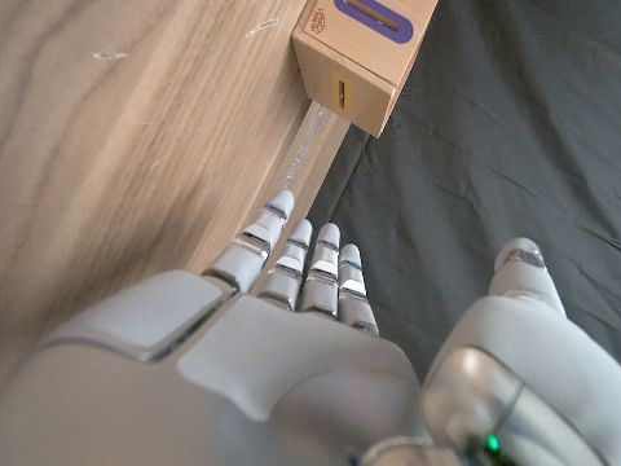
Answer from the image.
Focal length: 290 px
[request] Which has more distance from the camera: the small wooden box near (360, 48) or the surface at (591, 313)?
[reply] the surface at (591, 313)
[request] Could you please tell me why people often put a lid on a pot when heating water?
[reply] A lid traps heat, so the water boils faster.
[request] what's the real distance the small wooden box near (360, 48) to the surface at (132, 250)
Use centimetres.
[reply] about 20.5 centimeters
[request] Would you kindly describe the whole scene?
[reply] A robotic hand with segmented fingers reaches into view from the bottom of the photo. Beyond its fingertips, a box with slots sits near the edge of a wood-grain surface. Dark, wrinkled fabric fills the area on the right.
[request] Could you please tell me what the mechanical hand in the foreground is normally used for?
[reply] Gripping and handling objects
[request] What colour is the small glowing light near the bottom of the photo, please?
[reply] Green
